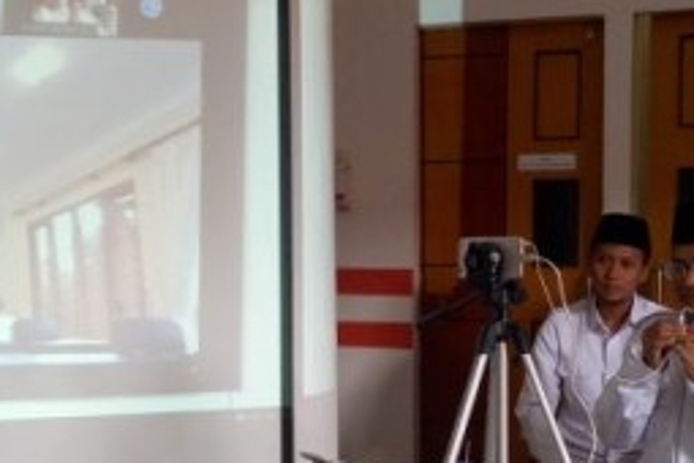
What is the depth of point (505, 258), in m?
2.42
